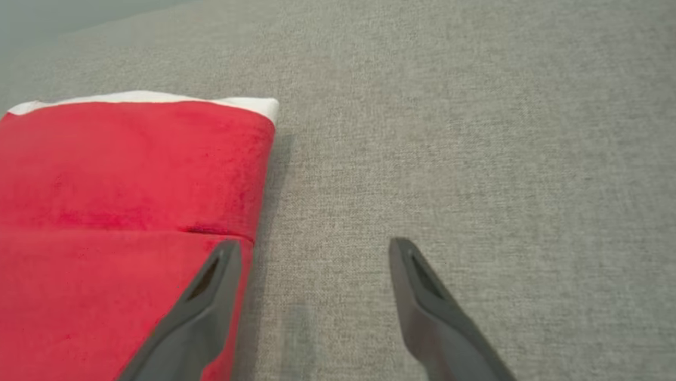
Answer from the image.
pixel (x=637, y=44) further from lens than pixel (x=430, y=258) Yes.
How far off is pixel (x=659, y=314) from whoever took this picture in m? 0.125 m.
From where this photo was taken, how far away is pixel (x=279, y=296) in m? 0.146 m.
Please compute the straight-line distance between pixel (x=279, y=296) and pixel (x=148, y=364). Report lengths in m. 0.085 m.
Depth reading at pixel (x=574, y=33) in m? 0.195 m.
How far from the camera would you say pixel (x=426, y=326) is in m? 0.083 m.
